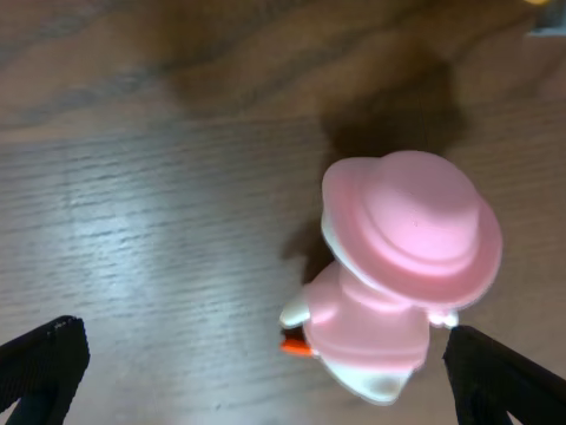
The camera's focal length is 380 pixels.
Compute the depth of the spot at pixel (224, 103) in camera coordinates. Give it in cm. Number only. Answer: 14.5
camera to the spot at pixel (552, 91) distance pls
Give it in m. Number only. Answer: 0.162
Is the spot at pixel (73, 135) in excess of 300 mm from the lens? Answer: nope
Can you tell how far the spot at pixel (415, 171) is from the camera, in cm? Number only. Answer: 12.7
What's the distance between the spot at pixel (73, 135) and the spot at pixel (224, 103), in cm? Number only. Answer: 5.9
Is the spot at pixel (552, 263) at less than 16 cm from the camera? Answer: nope
